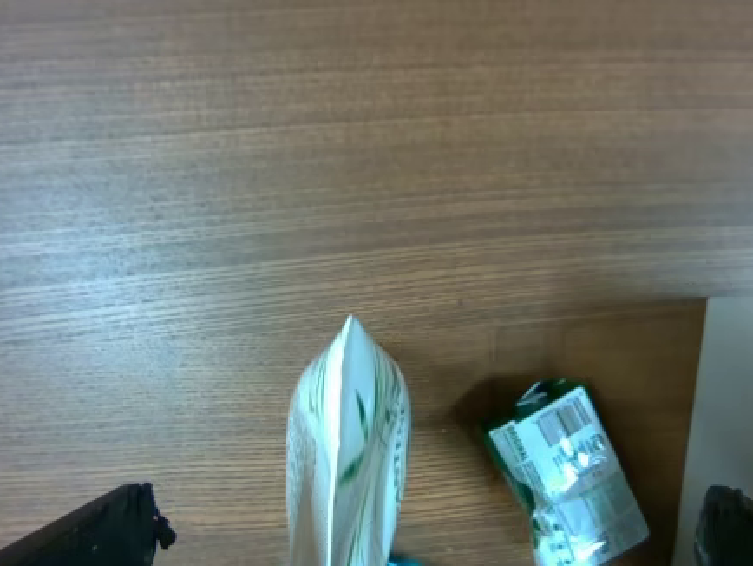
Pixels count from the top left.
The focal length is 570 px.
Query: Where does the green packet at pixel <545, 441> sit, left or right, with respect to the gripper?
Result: Right
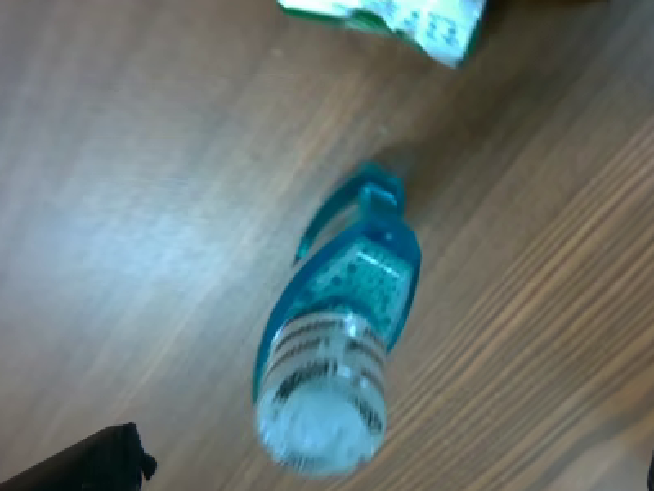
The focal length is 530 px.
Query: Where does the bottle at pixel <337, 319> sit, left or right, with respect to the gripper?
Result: Left
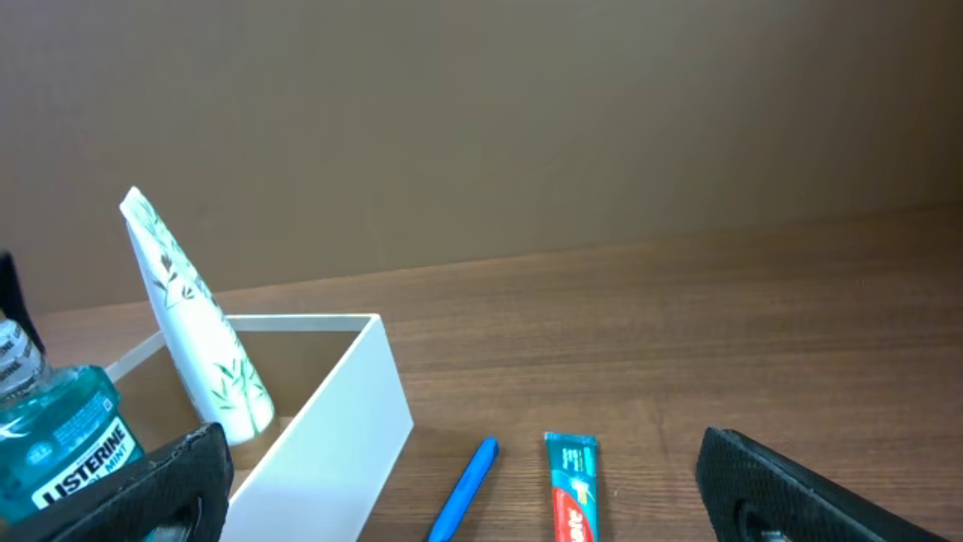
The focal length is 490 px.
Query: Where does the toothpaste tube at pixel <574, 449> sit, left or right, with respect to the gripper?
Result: Right
